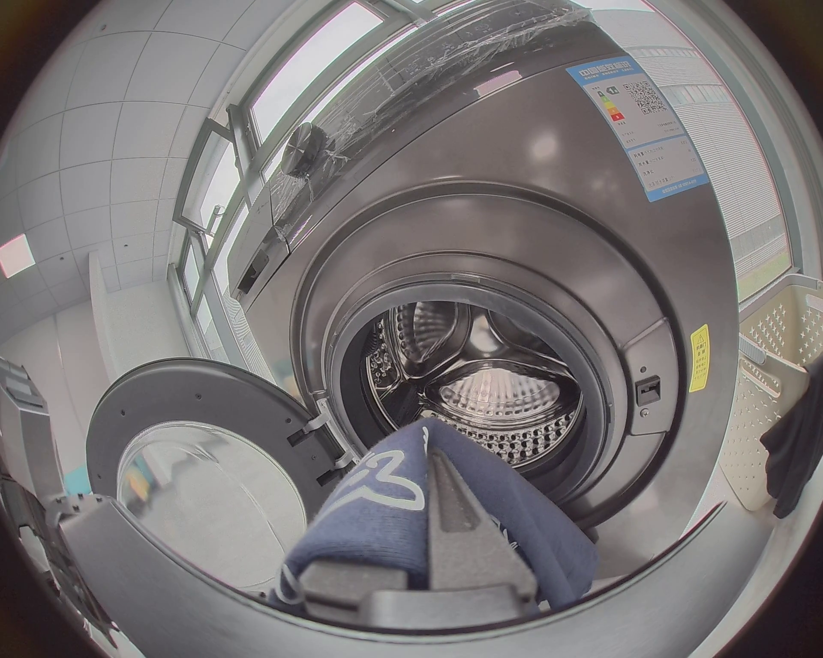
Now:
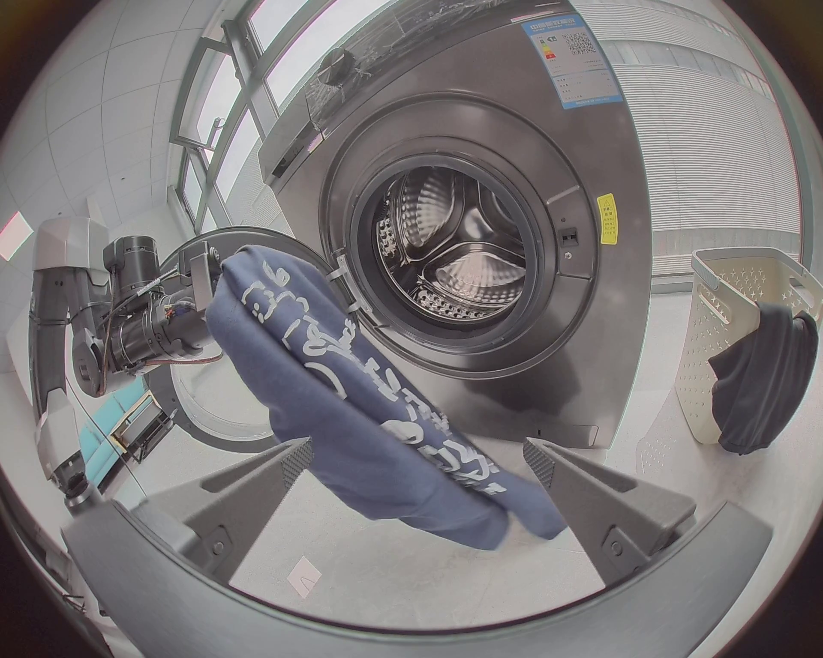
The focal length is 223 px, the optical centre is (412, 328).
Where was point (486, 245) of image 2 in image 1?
[500, 361]
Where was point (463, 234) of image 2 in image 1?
[469, 348]
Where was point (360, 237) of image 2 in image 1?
[343, 376]
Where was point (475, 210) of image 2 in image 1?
[481, 319]
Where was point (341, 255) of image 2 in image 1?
[322, 398]
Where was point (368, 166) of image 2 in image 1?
[349, 293]
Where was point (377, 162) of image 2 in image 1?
[361, 288]
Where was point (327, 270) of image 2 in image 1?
[304, 419]
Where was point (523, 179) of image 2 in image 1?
[589, 316]
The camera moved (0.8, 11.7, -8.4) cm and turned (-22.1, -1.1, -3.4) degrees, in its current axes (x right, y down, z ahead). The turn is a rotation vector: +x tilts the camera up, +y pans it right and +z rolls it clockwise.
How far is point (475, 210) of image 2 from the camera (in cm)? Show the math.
In image 1: (481, 319)
Lens distortion: too large to triangulate
Depth ≈ 49.8 cm
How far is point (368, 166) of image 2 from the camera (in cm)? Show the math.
In image 1: (349, 293)
Lens distortion: too large to triangulate
Depth ≈ 28.3 cm
